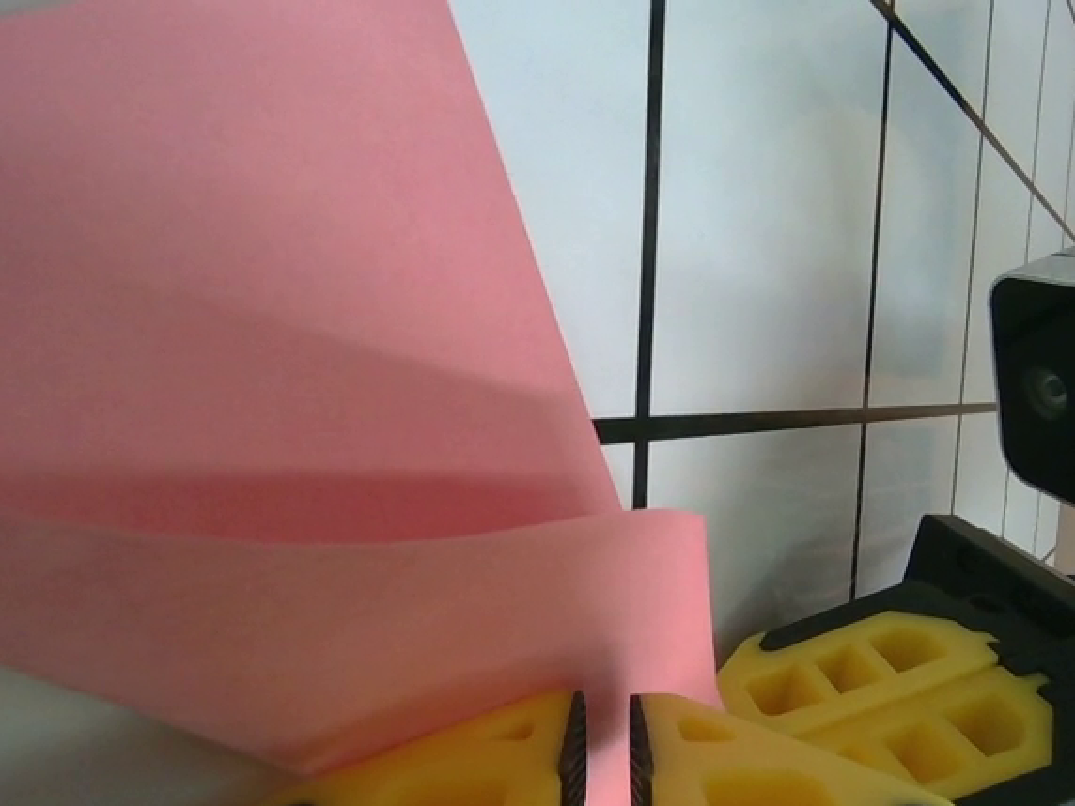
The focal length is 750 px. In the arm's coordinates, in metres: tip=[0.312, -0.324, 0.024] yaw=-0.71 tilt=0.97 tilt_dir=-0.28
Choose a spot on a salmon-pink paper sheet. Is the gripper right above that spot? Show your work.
Salmon-pink paper sheet: at (282, 342)
Going straight down, the gripper lands at: (601, 723)
Error right in the image ≈ -0.033 m
Error up in the image ≈ 0.047 m
Image right, in the arm's axes = (cos(yaw), sin(yaw)) = (cos(-0.71), sin(-0.71)) = (0.758, -0.652)
Image up, in the arm's axes = (-sin(yaw), cos(yaw)) = (0.652, 0.758)
Move = error right · image right + error up · image up = -0.033 · (0.758, -0.652) + 0.047 · (0.652, 0.758) = (0.006, 0.057) m
Target = tip + move = (0.312, -0.324) + (0.006, 0.057) = (0.318, -0.267) m
Distance to move = √(0.006² + 0.057²) = 0.057 m
Lined up (within 0.02 m)? 0.057 ≥ 0.02, so no
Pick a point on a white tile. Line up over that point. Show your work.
White tile: at (771, 83)
Going straight down, the gripper lands at: (601, 723)
Error right in the image ≈ 0.065 m
Error up in the image ≈ 0.099 m
Image right, in the arm's axes = (cos(yaw), sin(yaw)) = (cos(-0.71), sin(-0.71)) = (0.758, -0.652)
Image up, in the arm's axes = (-sin(yaw), cos(yaw)) = (0.652, 0.758)
Move = error right · image right + error up · image up = 0.065 · (0.758, -0.652) + 0.099 · (0.652, 0.758) = (0.114, 0.033) m
Target = tip + move = (0.312, -0.324) + (0.114, 0.033) = (0.426, -0.291) m
Distance to move = √(0.114² + 0.033²) = 0.119 m
Lined up to begin with (within 0.02 m)? 0.119 ≥ 0.02, so no
